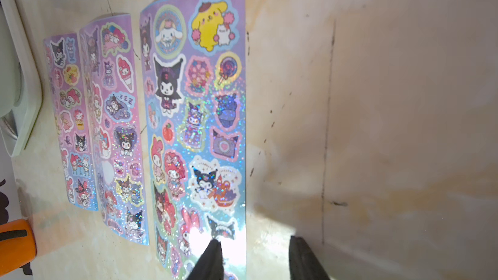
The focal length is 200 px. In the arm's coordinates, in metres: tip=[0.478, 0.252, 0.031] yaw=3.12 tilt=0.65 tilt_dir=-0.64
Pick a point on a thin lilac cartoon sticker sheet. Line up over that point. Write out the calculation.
Thin lilac cartoon sticker sheet: at (60, 45)
Spot straight below the gripper: (267, 238)
Error right in the image ≈ -0.229 m
Error up in the image ≈ 0.119 m
Image right, in the arm's axes = (cos(yaw), sin(yaw)) = (cos(3.12), sin(3.12)) = (-1.000, 0.022)
Image up, in the arm's axes = (-sin(yaw), cos(yaw)) = (-0.022, -1.000)
Move = error right × image right + error up × image up = -0.229 × (-1.000, 0.022) + 0.119 × (-0.022, -1.000) = (0.226, -0.124) m
New position = tip + move = (0.478, 0.252) + (0.226, -0.124) = (0.704, 0.128) m
Distance to move = √(0.226² + (-0.124)²) = 0.258 m
Lined up before moving (within 0.02 m)? 0.258 ≥ 0.02, so no
